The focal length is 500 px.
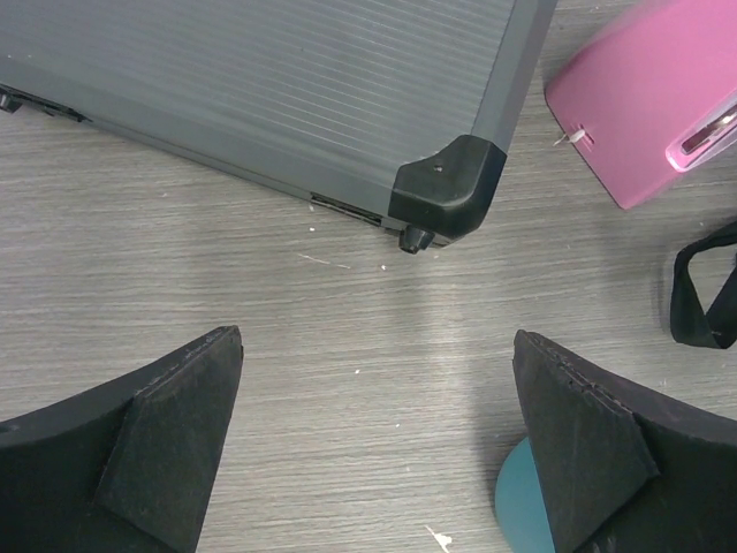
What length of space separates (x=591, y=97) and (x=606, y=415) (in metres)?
0.273

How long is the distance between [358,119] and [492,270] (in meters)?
0.151

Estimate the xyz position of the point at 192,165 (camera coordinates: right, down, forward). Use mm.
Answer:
(-122, -78, 351)

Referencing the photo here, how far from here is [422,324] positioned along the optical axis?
1.122 feet

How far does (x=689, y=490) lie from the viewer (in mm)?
64

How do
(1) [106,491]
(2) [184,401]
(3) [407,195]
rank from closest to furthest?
(1) [106,491]
(2) [184,401]
(3) [407,195]

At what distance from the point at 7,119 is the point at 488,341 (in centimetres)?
37.2

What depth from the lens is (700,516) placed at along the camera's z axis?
0.202 ft

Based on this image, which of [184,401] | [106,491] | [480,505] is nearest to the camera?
[106,491]

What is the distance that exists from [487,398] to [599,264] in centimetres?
12.1

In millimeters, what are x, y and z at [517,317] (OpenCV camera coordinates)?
(103, 28, 341)

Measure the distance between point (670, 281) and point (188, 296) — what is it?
1.102 feet

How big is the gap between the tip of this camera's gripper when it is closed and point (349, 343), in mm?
196

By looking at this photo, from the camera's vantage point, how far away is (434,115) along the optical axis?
0.247 metres

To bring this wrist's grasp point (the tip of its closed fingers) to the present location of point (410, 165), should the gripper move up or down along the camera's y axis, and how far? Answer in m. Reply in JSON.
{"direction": "up", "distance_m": 0.074}

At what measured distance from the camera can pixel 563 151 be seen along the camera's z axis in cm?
34.6

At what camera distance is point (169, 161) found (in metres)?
0.351

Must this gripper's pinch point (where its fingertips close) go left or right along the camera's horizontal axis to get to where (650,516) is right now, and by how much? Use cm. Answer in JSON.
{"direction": "right", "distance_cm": 4.1}

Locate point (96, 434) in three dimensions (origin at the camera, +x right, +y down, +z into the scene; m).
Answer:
(-0.042, 0.024, 0.077)

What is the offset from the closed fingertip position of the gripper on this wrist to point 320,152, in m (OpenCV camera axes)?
(-0.025, -0.080, 0.100)

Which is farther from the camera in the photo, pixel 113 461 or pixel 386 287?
pixel 386 287

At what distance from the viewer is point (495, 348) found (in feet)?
1.115

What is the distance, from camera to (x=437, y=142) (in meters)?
0.247

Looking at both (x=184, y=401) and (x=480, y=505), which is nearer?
(x=184, y=401)

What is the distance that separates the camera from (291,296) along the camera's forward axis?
34.5 centimetres

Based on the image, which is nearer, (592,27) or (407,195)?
(407,195)

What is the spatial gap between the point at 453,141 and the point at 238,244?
0.566 ft
